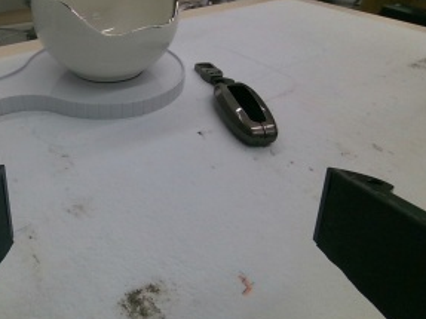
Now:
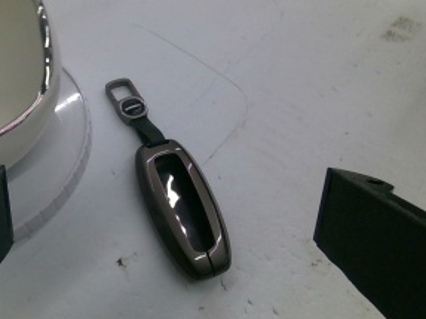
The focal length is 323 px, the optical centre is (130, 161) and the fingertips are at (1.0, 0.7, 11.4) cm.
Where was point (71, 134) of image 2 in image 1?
[172, 76]
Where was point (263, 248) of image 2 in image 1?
[303, 142]
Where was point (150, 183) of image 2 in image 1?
[223, 95]
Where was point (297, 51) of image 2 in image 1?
[336, 65]
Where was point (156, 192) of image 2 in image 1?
[227, 98]
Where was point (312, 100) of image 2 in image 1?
[346, 86]
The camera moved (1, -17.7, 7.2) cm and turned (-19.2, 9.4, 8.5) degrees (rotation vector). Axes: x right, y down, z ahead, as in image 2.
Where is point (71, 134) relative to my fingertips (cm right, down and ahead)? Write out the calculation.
Same point in image 1: (172, 76)
Lens distortion: small
With the camera's turn undone = (172, 76) rotated by (19.2, -9.4, -8.5) degrees = (97, -58)
Disparity in y = -58 - 134 = -192 px
Pixels from centre = -58 - 161 = -219 px
Depth = (focal length * move down - pixels from centre * move ahead) / disparity = (323 * (-17.7) - (-219) * 7.2) / (-192) = (-5717.1 - (-1576.8)) / (-192) = -4140.3 / (-192) = 21.6 cm
Right of the camera = (x - centre x) * depth / focal length = (71 - 130) * 21.6 / 323 = -3.9 cm
Down from the camera = (y - centre y) * depth / focal length = (134 - 161) * 21.6 / 323 = -1.8 cm
From the fingertips = (right, down, depth) - fingertips = (-3.9, -1.8, 21.6) - (1.0, 0.7, 11.4) = (-4.9, -2.5, 10.2) cm
Between the fingers? no
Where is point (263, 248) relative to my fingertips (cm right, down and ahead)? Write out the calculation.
Same point in image 1: (303, 142)
Lens distortion: small
With the camera's turn undone = (303, 142) rotated by (19.2, -9.4, -8.5) degrees = (239, 10)
Disparity in y = 10 - 248 = -238 px
Pixels from centre = 10 - 161 = -151 px
Depth = (focal length * move down - pixels from centre * move ahead) / disparity = (323 * (-17.7) - (-151) * 7.2) / (-238) = (-5717.1 - (-1087.2)) / (-238) = -4629.9 / (-238) = 19.5 cm
Right of the camera = (x - centre x) * depth / focal length = (263 - 130) * 19.5 / 323 = 8.0 cm
Down from the camera = (y - centre y) * depth / focal length = (248 - 161) * 19.5 / 323 = 5.3 cm
From the fingertips = (right, down, depth) - fingertips = (8.0, 5.3, 19.5) - (1.0, 0.7, 11.4) = (7.0, 4.6, 8.1) cm
Between the fingers? no
